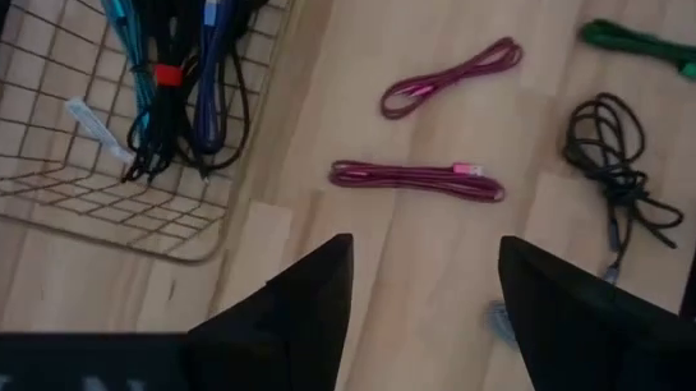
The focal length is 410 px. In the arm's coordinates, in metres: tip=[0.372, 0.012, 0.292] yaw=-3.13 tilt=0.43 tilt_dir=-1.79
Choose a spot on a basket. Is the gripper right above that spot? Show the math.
Basket: pixel (60, 183)
Going straight down, the gripper lands at: (373, 228)
Offset right in the image ≈ -0.291 m
Offset up in the image ≈ 0.041 m
Image right, in the arm's axes = (cos(yaw), sin(yaw)) = (cos(-3.13), sin(-3.13)) = (-1.000, -0.012)
Image up, in the arm's axes = (-sin(yaw), cos(yaw)) = (0.012, -1.000)
Move = offset right × image right + offset up × image up = -0.291 × (-1.000, -0.012) + 0.041 × (0.012, -1.000) = (0.291, -0.038) m
Goal = tip + move = (0.372, 0.012) + (0.291, -0.038) = (0.663, -0.026) m
Length of the move = √(0.291² + (-0.038)²) = 0.293 m
Lined up (within 0.02 m)? 0.293 ≥ 0.02, so no
